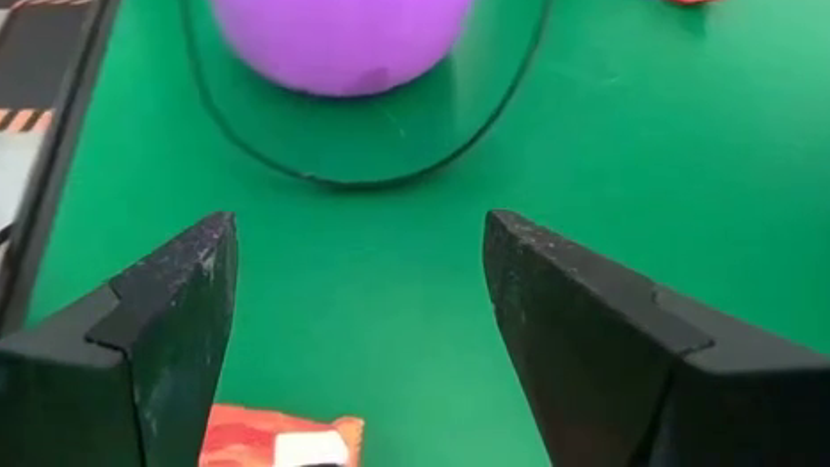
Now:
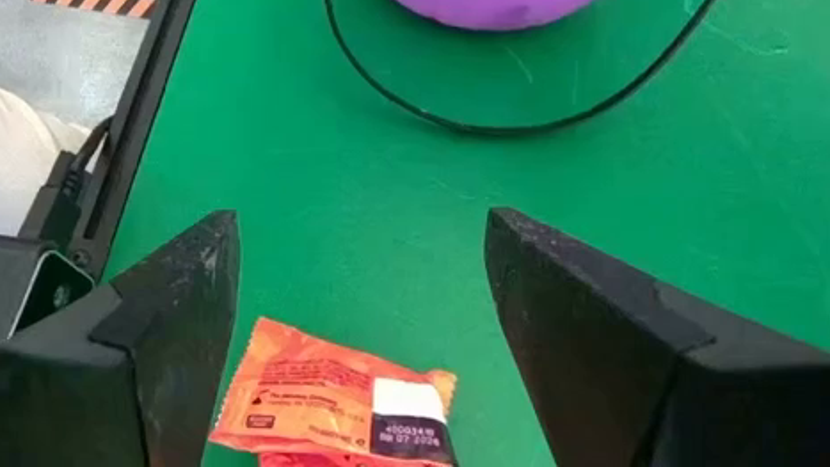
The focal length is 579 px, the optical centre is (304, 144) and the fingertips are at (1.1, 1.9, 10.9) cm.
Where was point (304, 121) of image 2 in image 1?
[197, 202]
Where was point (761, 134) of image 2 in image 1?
[609, 155]
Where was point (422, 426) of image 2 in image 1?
out of view
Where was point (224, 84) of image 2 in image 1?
[120, 179]
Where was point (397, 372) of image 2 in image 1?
[300, 424]
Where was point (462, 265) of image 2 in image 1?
[360, 313]
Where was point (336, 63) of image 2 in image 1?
[223, 145]
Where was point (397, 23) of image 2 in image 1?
[277, 102]
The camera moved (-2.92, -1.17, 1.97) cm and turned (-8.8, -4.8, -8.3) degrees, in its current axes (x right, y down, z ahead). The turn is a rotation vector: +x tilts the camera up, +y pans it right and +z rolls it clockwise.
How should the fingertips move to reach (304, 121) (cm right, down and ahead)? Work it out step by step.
Match in image 1: (197, 202)
Lens distortion: small
Corrected for the turn = (197, 202) rotated by (8.8, 4.8, 8.3) degrees = (246, 101)
Disparity in x = 246 - 304 = -58 px
Pixels from centre = 246 - 304 = -58 px
Depth = (focal length * move right - pixels from centre * move ahead) / disparity = (579 * (-2.92) - (-58) * 1.97) / (-58) = (-1690.68 - (-114.26)) / (-58) = -1576.42 / (-58) = 27.2 cm
Right of the camera = (x - centre x) * depth / focal length = (304 - 304) * 27.2 / 579 = 0.0 cm
Down from the camera = (y - centre y) * depth / focal length = (121 - 144) * 27.2 / 579 = -1.1 cm
From the fingertips = (right, down, depth) - fingertips = (0.0, -1.1, 27.2) - (1.1, 1.9, 10.9) = (-1.1, -3.0, 16.3) cm
Would the fingertips close on that exact spot? no
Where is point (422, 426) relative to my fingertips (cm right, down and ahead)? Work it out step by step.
Match in image 1: out of view, so can't triangulate
Depth ≈ 18.7 cm
Right of the camera = (x - centre x) * depth / focal length = (422 - 304) * 18.7 / 579 = 3.8 cm
Down from the camera = (y - centre y) * depth / focal length = (426 - 144) * 18.7 / 579 = 9.1 cm
From the fingertips = (right, down, depth) - fingertips = (3.8, 9.1, 18.7) - (1.1, 1.9, 10.9) = (2.7, 7.2, 7.8) cm
Would the fingertips close on that exact spot? no
